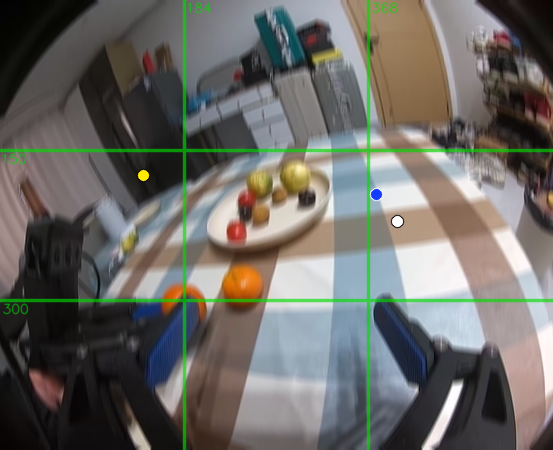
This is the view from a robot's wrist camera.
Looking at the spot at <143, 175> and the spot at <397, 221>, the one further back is the spot at <143, 175>.
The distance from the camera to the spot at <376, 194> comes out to 0.28 m.
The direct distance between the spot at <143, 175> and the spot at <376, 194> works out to 2.85 m.
